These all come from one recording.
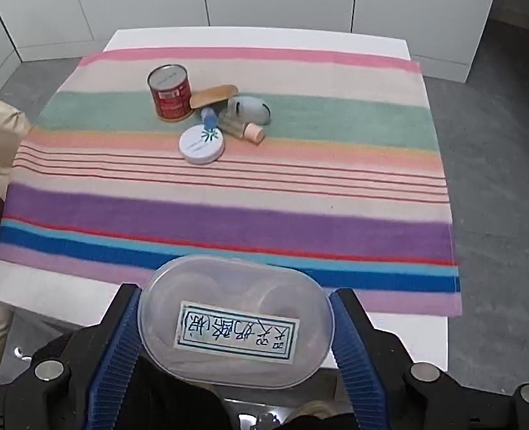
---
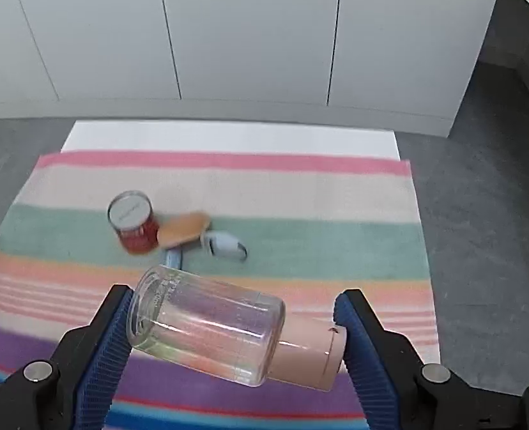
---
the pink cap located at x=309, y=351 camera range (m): 0.097
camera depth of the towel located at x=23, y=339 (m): 0.404
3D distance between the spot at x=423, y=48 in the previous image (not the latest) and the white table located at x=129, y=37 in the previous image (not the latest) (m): 0.947
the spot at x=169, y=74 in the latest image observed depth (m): 1.137
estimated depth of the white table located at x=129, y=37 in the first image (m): 0.649
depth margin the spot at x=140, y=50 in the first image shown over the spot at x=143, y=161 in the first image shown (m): 0.129
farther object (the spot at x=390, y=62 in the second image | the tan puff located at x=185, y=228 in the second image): spot at x=390, y=62 in the second image
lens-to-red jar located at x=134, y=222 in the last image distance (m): 0.437
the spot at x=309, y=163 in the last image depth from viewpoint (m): 0.567
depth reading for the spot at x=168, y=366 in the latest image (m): 0.402
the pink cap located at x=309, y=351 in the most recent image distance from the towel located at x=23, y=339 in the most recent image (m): 0.451
